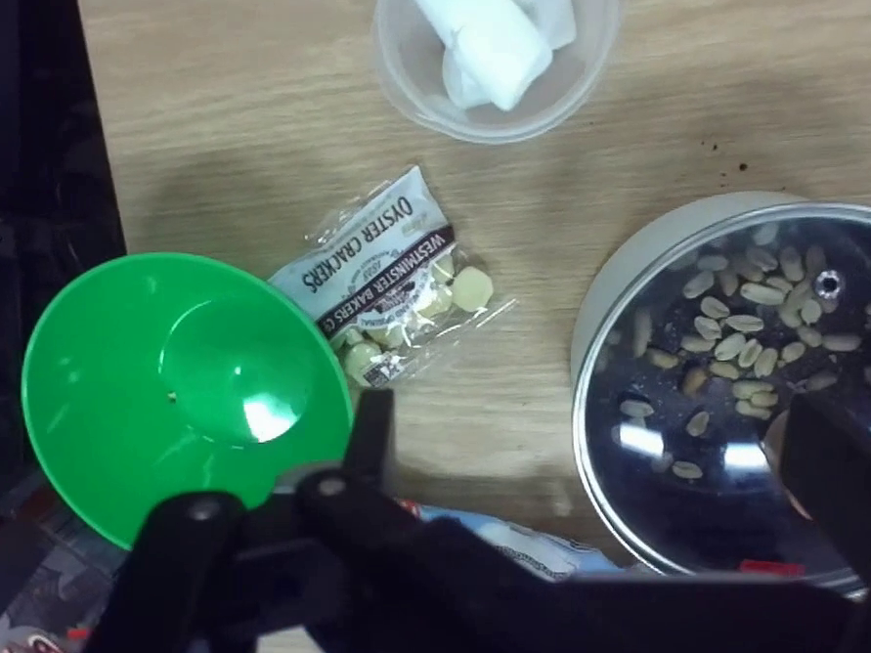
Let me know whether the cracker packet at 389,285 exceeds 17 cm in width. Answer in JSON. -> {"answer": false}
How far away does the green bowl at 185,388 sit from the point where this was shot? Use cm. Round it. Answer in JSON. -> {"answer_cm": 39}
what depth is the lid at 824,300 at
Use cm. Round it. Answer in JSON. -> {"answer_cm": 34}
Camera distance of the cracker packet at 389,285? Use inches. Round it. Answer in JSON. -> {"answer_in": 14}
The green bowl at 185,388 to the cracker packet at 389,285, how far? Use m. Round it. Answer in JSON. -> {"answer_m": 0.14}
